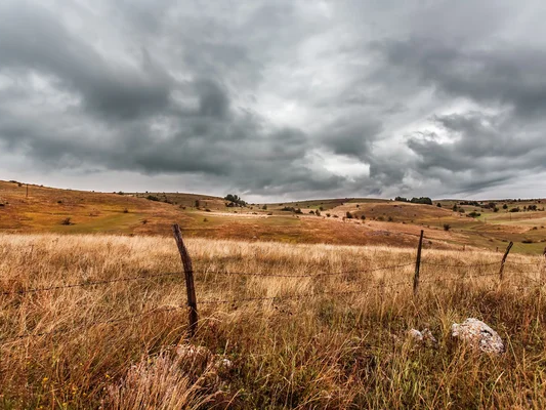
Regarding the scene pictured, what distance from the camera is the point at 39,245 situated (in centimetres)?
1231

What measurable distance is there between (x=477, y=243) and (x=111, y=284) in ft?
179

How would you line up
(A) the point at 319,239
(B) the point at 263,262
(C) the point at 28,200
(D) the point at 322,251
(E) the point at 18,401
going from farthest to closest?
1. (C) the point at 28,200
2. (A) the point at 319,239
3. (D) the point at 322,251
4. (B) the point at 263,262
5. (E) the point at 18,401

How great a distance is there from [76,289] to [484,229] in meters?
90.9

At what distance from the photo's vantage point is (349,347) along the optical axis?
412cm

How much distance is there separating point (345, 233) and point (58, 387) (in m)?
41.1

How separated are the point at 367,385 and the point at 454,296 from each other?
204 inches

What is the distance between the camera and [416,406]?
307 centimetres

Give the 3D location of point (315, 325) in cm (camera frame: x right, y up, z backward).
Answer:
(70, -200, -468)

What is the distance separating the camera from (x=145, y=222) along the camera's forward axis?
125ft

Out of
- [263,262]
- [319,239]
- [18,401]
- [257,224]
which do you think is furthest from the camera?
[257,224]

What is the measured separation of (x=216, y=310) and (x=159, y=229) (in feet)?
104

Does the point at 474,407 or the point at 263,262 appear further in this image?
the point at 263,262

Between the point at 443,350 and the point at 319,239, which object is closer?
the point at 443,350

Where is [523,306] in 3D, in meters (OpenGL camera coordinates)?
(5.48, -2.23, -6.13)

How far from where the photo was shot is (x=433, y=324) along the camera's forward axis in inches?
220

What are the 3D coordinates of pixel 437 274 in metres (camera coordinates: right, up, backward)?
(6.86, -2.89, -11.71)

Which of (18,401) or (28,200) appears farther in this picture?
(28,200)

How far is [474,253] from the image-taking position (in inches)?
1125

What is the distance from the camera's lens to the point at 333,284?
8.89 m

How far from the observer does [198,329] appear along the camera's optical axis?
14.2 feet

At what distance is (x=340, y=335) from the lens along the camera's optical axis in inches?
179

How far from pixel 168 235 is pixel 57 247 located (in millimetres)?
19023
